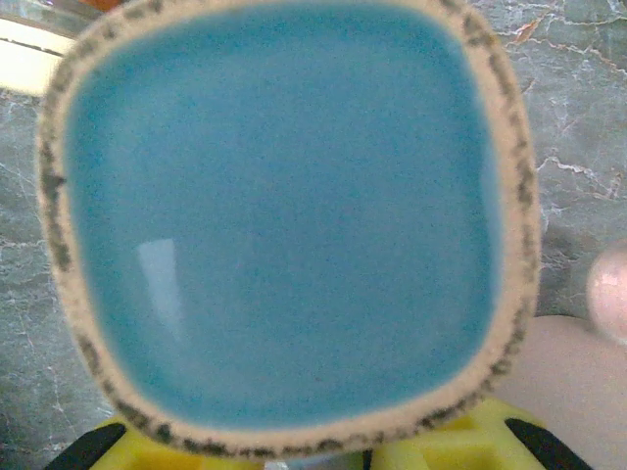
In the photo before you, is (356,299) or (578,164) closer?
(356,299)

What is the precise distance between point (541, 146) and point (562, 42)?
36 millimetres

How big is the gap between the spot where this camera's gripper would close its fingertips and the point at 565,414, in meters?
0.070

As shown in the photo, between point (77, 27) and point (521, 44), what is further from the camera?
point (521, 44)

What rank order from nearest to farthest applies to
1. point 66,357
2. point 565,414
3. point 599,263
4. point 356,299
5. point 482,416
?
1. point 356,299
2. point 482,416
3. point 565,414
4. point 599,263
5. point 66,357

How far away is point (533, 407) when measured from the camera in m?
0.111

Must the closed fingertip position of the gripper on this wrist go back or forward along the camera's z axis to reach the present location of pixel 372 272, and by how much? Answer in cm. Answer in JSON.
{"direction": "back", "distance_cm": 5.3}

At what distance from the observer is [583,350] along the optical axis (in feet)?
0.392

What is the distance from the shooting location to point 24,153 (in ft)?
0.460

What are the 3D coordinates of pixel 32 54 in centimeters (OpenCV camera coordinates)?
(-7.8, -5.1, 10.7)

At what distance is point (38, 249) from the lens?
0.144m

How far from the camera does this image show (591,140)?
0.455ft

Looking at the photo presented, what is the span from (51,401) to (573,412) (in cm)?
18.1

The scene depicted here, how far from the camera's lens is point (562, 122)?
138mm

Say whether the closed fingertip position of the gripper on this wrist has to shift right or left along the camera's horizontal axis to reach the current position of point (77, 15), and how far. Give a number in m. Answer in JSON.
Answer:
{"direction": "left", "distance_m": 0.068}

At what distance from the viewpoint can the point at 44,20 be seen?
0.107m

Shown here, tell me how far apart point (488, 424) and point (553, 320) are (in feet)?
0.335

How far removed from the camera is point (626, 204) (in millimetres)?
141

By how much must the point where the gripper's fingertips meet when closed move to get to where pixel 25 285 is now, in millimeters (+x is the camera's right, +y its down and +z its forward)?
(-109, -16, 52)

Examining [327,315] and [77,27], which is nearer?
[327,315]

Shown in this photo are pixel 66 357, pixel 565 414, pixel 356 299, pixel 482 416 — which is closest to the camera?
pixel 356 299

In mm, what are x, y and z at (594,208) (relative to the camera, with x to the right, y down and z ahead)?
(106, -10, 142)

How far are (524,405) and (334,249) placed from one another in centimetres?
10.7

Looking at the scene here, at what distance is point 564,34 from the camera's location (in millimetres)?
135

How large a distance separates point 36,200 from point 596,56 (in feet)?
0.685

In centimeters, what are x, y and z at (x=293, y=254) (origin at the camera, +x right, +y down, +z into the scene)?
(-0.2, 0.2, 4.1)

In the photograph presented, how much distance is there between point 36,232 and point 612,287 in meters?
0.204
